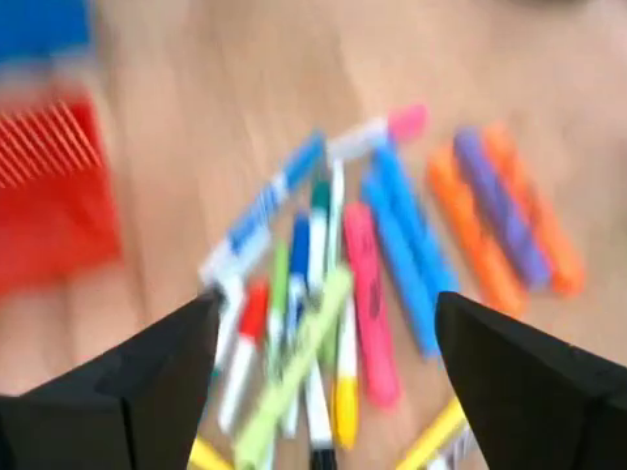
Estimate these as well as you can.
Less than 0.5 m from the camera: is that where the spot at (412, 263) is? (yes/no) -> yes
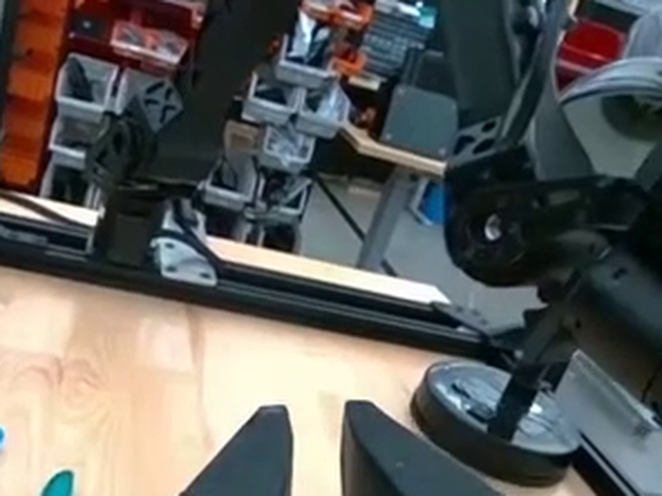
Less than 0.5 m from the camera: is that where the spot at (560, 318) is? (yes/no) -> yes
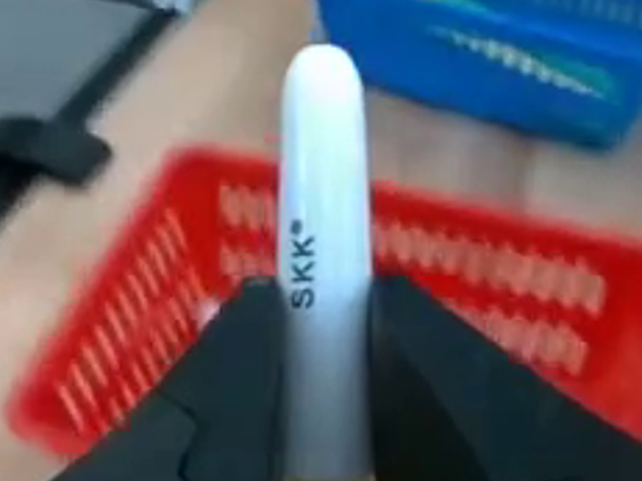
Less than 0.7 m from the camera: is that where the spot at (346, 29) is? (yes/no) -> yes
